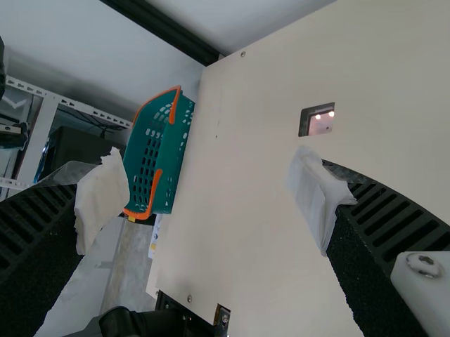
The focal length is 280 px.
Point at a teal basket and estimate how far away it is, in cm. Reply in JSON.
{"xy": [162, 140], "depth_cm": 71.5}
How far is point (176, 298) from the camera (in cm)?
61.1
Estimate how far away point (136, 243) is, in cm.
239.7
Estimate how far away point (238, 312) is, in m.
0.466
